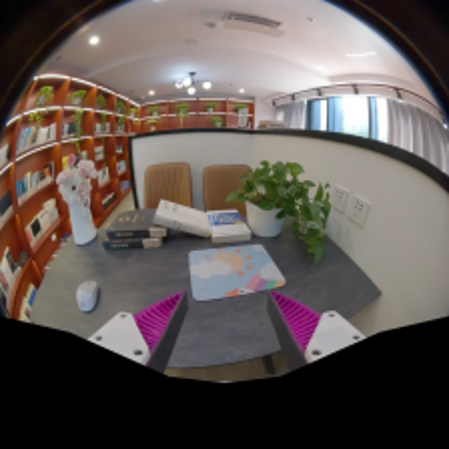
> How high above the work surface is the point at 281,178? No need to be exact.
24 cm.
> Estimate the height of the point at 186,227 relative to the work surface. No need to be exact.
5 cm.
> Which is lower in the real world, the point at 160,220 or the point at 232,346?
The point at 232,346.
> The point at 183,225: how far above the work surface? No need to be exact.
6 cm.
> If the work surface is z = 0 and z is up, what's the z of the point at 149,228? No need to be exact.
6 cm.
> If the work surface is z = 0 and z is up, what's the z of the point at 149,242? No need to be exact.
2 cm.
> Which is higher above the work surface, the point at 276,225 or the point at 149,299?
The point at 276,225.
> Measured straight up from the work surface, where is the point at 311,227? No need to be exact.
7 cm.
